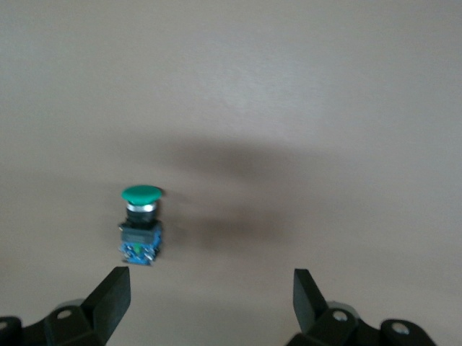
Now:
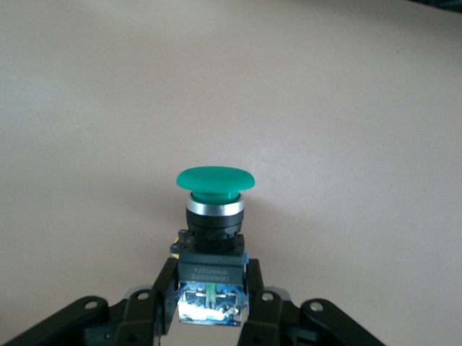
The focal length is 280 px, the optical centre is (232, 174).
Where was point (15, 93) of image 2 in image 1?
out of view
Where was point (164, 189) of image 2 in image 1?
[36, 84]
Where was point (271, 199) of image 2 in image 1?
[162, 79]
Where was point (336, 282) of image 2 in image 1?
[249, 169]
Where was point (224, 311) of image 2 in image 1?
moved
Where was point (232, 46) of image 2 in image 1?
out of view
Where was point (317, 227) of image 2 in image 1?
[221, 107]
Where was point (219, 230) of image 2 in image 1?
moved
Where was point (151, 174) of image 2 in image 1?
[15, 67]
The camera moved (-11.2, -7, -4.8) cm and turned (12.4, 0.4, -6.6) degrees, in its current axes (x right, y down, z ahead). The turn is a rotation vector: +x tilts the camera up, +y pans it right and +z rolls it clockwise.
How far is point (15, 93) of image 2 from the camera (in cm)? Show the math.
Same point in image 1: out of view, so can't triangulate
Depth ≈ 36.1 cm
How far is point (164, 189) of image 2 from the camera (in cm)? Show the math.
Same point in image 1: (36, 84)
Lens distortion: small
Corrected for the turn = (36, 84) rotated by (-12.4, -0.4, 6.6) degrees = (51, 126)
Shift in x = 51 - 164 = -113 px
Pixels from centre = 51 - 232 = -181 px
Depth = (focal length · move right - pixels from centre · move ahead) / shift = (280 · (-11.2) - (-181) · (-4.8)) / (-113) = (-3136 - 868.8) / (-113) = -4004.8 / (-113) = 35.4 cm
